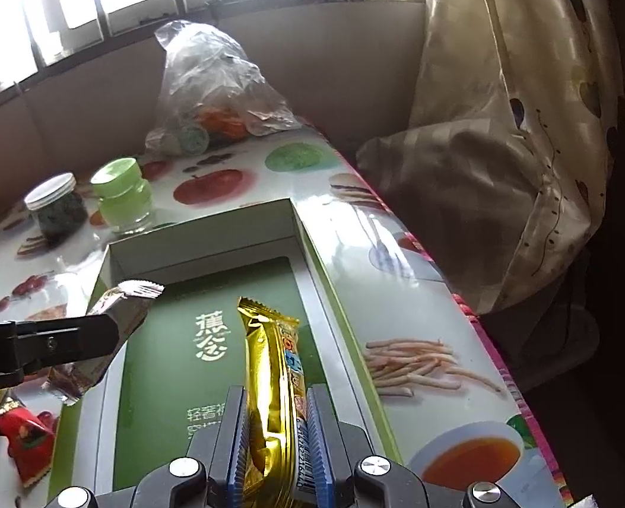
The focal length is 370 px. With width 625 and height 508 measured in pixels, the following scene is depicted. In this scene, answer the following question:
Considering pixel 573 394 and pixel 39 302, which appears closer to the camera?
pixel 39 302

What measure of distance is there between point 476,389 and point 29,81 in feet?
2.566

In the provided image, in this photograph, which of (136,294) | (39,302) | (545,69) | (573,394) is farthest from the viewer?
(573,394)

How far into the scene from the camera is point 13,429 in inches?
5.43

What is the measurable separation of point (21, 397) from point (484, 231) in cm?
58.3

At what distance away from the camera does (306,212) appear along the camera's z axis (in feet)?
1.047

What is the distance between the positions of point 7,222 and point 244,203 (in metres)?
0.452

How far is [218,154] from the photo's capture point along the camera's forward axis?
0.491 m

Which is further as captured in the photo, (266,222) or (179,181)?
(179,181)

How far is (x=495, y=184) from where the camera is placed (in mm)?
501

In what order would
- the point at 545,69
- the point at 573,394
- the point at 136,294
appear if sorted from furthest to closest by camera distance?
1. the point at 573,394
2. the point at 545,69
3. the point at 136,294

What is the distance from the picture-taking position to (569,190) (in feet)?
1.392

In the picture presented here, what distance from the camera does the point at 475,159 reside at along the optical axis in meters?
0.512

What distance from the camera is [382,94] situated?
2.112ft

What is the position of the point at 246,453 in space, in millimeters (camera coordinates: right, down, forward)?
(-18, 55, 88)

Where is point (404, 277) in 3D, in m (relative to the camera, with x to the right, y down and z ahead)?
(0.062, 0.015, 0.239)

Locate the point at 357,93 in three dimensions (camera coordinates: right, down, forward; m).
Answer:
(0.089, -0.302, 0.636)

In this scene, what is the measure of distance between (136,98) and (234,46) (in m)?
0.240

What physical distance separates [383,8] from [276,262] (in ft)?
1.904

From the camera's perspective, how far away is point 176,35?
41.5 centimetres

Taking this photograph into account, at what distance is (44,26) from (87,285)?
0.597 metres

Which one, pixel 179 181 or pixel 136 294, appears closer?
pixel 136 294

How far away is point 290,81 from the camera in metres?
0.603
